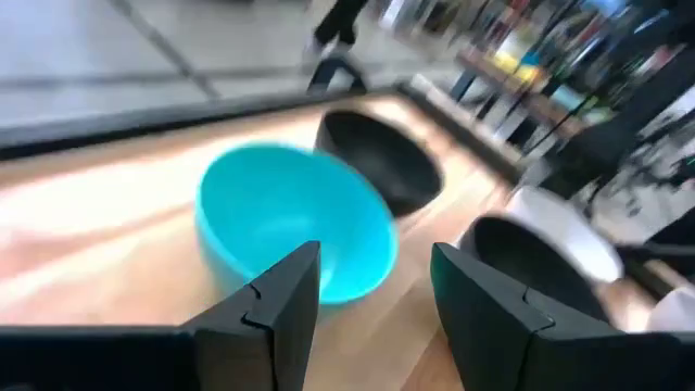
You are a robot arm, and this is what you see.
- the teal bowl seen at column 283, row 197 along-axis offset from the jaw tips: 20.4 cm
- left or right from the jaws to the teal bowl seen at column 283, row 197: Left
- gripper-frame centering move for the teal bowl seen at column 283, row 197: 7.1 cm left, 5.2 cm down
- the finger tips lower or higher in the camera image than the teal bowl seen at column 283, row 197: Lower
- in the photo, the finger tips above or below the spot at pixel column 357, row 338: Above
